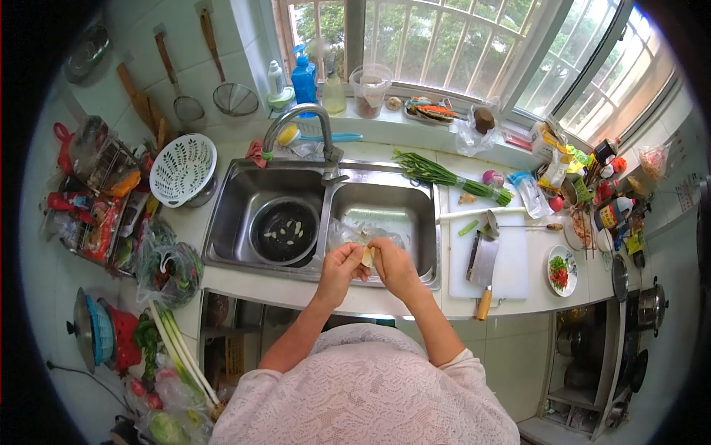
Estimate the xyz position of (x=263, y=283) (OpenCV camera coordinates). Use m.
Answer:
(-0.302, 0.140, 0.599)

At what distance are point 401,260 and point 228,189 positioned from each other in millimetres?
727

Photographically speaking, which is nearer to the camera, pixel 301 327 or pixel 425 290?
pixel 301 327

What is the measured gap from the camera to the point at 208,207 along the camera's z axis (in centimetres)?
66.9

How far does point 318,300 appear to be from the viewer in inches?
13.74

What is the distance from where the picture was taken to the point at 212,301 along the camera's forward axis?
29.69 inches

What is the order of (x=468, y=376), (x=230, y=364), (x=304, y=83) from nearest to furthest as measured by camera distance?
(x=468, y=376) < (x=304, y=83) < (x=230, y=364)

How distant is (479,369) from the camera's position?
0.334 m

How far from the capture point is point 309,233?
2.803 ft

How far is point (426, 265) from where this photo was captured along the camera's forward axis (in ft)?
2.503

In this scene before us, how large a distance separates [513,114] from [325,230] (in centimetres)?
85.6

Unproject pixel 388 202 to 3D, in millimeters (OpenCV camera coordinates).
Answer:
(75, -118, 845)

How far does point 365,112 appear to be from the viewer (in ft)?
2.230

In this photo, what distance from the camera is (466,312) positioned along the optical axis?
612mm

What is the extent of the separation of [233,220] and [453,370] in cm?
88.3

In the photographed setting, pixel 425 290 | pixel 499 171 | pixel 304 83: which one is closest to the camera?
pixel 425 290

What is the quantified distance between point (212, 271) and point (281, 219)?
35.3 cm

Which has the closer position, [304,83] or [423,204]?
[304,83]

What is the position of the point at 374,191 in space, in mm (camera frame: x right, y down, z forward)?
(22, -159, 834)

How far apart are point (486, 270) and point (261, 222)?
82.6 cm

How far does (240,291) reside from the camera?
1.948ft

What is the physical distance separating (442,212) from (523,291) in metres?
0.408

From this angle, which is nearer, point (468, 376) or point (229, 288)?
point (468, 376)
